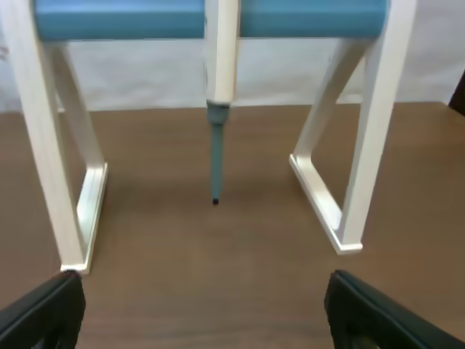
Input: How far is the fingertip position from the pipette at pixel <221, 67>?
Output: Roughly 17.1 centimeters.
Input: How far is the fingertip position from the stand at pixel <119, 19>?
Output: Roughly 21.7 centimeters.
